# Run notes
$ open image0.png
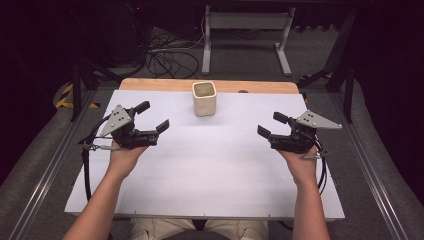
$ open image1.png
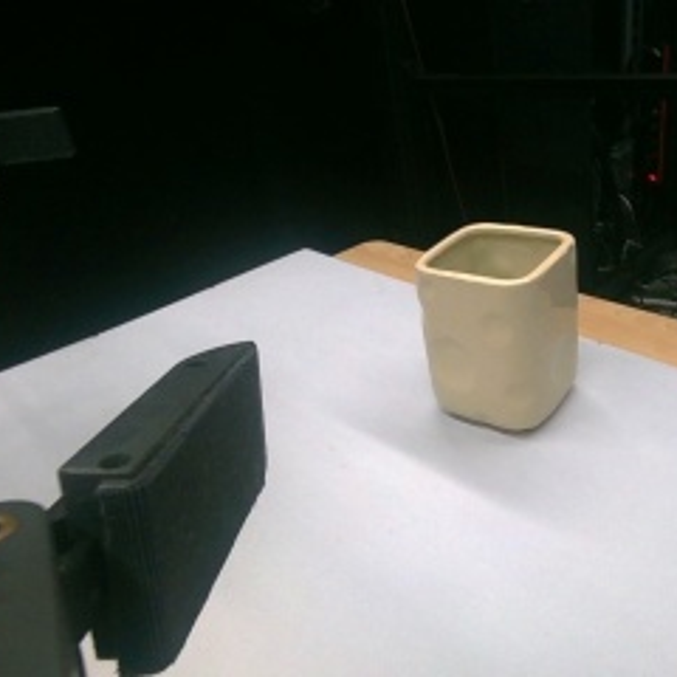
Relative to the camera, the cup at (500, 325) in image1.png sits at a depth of 343 mm.
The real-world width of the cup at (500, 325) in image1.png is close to 96 mm.
